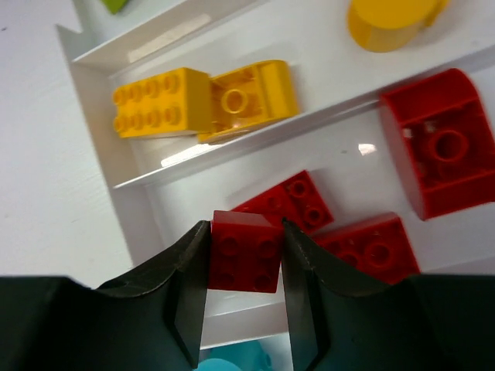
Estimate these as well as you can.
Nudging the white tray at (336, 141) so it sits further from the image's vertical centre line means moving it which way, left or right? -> Right.
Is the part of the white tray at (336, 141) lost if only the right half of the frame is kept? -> No.
